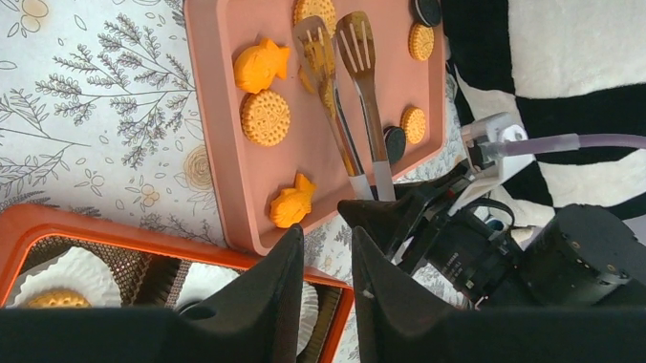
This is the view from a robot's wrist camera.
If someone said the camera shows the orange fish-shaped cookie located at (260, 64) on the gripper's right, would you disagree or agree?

disagree

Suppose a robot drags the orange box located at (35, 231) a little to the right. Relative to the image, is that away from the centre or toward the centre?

toward the centre

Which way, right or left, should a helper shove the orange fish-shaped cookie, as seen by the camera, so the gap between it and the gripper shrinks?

right

